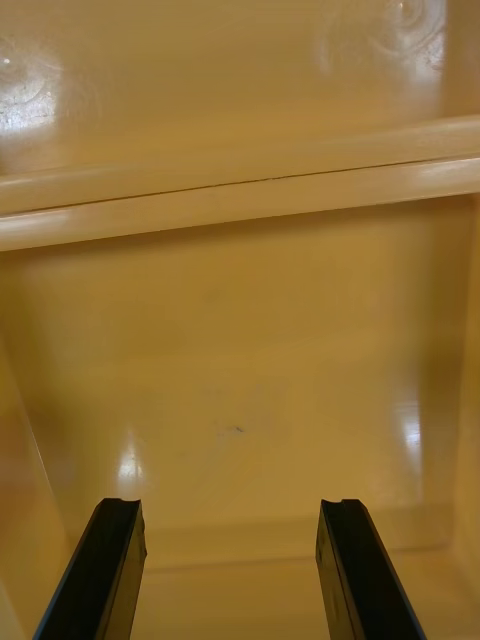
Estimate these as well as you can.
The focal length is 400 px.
i need the depth for the surface at (196, 496)
A rough figure will do. Spell it out.
twenty-nine centimetres

Estimate the camera's range to the surface at (152, 390). A rough figure will do. Spell it out.
twenty-seven centimetres

Can you tell me whether the surface at (65, 224) or the surface at (249, 577) is closer to the camera?
the surface at (65, 224)

Tell me how far into the scene the surface at (205, 102) sits, measured from the camera. A rough figure will do. Spell it out.
twenty-one centimetres

Which of the surface at (278, 356) or the surface at (117, 134) is the shorter distance from the camera?
the surface at (117, 134)

